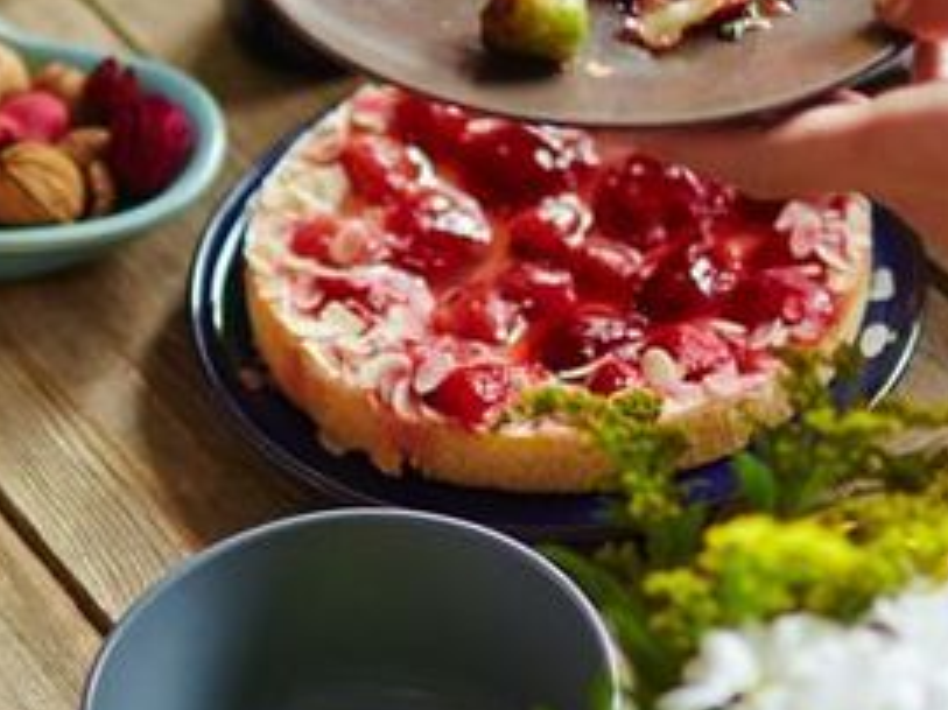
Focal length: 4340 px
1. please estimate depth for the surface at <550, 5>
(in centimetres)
128.3 cm
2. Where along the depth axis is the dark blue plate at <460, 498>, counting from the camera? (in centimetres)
134.6 cm
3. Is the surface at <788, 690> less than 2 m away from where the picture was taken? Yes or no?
yes
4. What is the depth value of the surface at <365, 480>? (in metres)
1.354 m
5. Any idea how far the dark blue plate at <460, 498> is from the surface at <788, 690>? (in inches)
12.3 in
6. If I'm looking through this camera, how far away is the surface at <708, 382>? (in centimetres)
134.2 cm
